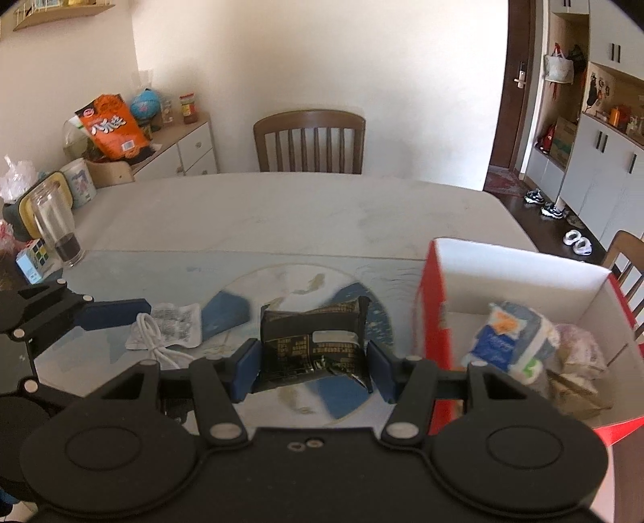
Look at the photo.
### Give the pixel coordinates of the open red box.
x=433, y=318

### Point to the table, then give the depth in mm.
x=282, y=209, 551 mm

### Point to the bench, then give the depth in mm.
The camera can't see the bench from here.

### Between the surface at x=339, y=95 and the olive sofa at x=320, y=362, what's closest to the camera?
I don't see an olive sofa.

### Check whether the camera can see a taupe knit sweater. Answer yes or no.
no

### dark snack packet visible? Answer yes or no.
yes

